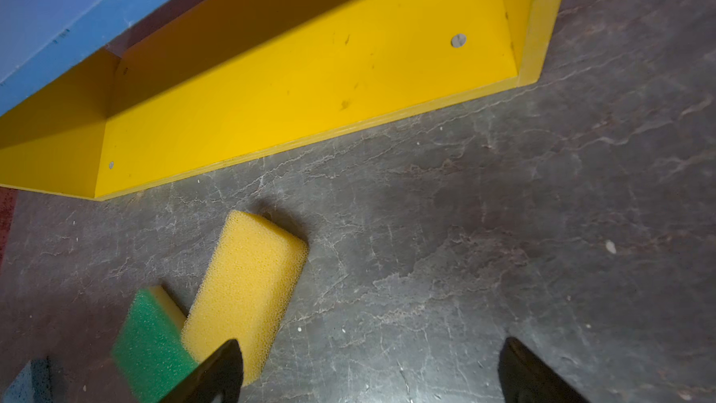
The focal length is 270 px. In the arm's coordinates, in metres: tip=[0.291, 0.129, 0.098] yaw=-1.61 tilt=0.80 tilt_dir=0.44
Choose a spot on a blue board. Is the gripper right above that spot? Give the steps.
Blue board: at (56, 12)
Going straight down, the gripper lands at: (427, 320)
Offset right in the image ≈ -0.126 m
Offset up in the image ≈ 0.133 m
Image right, in the arm's axes = (cos(yaw), sin(yaw)) = (cos(-1.61), sin(-1.61)) = (-0.039, -0.999)
Image up, in the arm's axes = (-sin(yaw), cos(yaw)) = (0.999, -0.039)
Move = offset right × image right + offset up × image up = -0.126 × (-0.039, -0.999) + 0.133 × (0.999, -0.039) = (0.138, 0.121) m
New position = tip + move = (0.291, 0.129) + (0.138, 0.121) = (0.429, 0.250) m
Length of the move = √(0.138² + 0.121²) = 0.184 m
Lined up (within 0.02 m)? 0.184 ≥ 0.02, so no
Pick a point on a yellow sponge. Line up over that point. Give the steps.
Yellow sponge: at (260, 256)
Going straight down, the gripper lands at: (427, 320)
Offset right in the image ≈ -0.117 m
Offset up in the image ≈ 0.037 m
Image right, in the arm's axes = (cos(yaw), sin(yaw)) = (cos(-1.61), sin(-1.61)) = (-0.039, -0.999)
Image up, in the arm's axes = (-sin(yaw), cos(yaw)) = (0.999, -0.039)
Move = offset right × image right + offset up × image up = -0.117 × (-0.039, -0.999) + 0.037 × (0.999, -0.039) = (0.042, 0.115) m
New position = tip + move = (0.291, 0.129) + (0.042, 0.115) = (0.333, 0.244) m
Length of the move = √(0.042² + 0.115²) = 0.122 m
Lined up before the move (within 0.02 m)? 0.122 ≥ 0.02, so no
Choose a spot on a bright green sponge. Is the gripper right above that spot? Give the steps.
Bright green sponge: at (153, 360)
Going straight down, the gripper lands at: (427, 320)
Offset right in the image ≈ -0.239 m
Offset up in the image ≈ -0.045 m
Image right, in the arm's axes = (cos(yaw), sin(yaw)) = (cos(-1.61), sin(-1.61)) = (-0.039, -0.999)
Image up, in the arm's axes = (-sin(yaw), cos(yaw)) = (0.999, -0.039)
Move = offset right × image right + offset up × image up = -0.239 × (-0.039, -0.999) + (-0.045) × (0.999, -0.039) = (-0.036, 0.241) m
New position = tip + move = (0.291, 0.129) + (-0.036, 0.241) = (0.255, 0.370) m
Length of the move = √((-0.036)² + 0.241²) = 0.244 m
Lined up (within 0.02 m)? 0.244 ≥ 0.02, so no
